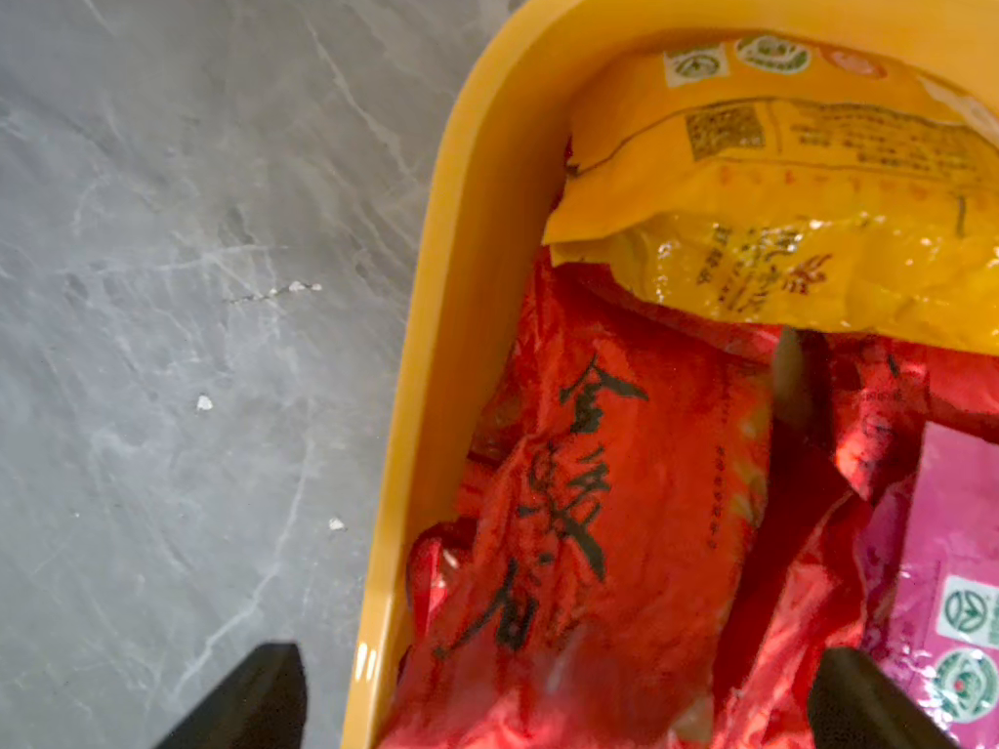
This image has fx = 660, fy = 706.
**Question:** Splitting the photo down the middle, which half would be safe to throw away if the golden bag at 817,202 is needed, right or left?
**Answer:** left

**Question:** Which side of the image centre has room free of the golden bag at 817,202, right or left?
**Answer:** left

